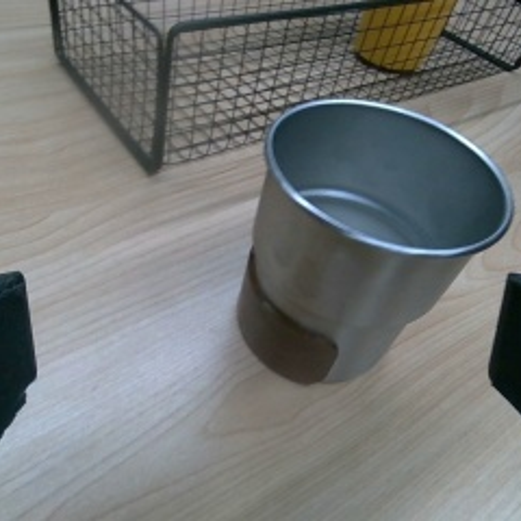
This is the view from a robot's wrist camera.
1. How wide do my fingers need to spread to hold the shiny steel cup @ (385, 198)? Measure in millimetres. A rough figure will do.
72 mm, roughly.
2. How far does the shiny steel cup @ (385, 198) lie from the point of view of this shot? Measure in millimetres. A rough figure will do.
About 197 mm from the camera.
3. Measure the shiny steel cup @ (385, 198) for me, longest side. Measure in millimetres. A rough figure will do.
Around 107 mm, longest side.
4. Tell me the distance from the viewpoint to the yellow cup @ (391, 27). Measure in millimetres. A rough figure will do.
Maybe 336 mm.
